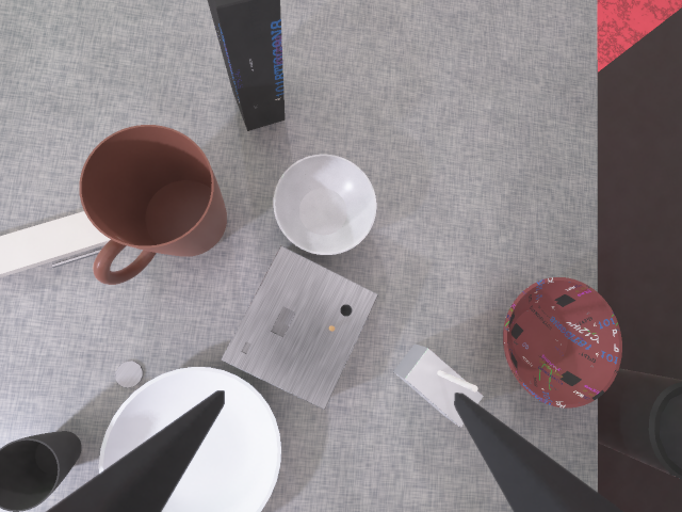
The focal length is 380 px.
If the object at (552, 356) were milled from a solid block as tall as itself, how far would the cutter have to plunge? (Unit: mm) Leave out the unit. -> 33
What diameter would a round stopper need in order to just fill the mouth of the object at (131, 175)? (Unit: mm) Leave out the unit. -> 81
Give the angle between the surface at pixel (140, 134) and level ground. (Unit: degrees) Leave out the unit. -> 88
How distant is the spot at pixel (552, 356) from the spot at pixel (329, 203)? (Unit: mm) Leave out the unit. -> 255
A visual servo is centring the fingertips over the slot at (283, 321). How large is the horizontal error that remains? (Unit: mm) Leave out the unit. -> 32
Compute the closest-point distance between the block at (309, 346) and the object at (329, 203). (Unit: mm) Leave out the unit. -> 5
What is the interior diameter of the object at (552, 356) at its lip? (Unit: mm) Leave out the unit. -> 104
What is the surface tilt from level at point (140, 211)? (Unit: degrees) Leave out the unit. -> 84
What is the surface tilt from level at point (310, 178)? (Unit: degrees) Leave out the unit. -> 41
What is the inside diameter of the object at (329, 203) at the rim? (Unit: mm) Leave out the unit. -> 86
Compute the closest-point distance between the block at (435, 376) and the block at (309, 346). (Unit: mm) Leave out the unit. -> 48
